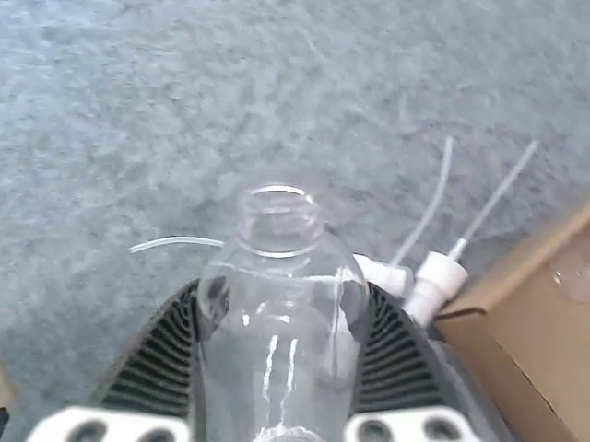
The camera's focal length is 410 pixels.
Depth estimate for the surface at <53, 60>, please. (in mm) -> 253 mm, roughly.
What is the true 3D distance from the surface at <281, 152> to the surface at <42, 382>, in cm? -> It comes to 17.1 cm.
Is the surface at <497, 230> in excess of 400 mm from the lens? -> no
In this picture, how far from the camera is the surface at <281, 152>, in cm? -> Depth: 24.9 cm.
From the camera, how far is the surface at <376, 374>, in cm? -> About 9.3 cm.
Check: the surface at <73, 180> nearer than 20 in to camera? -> yes
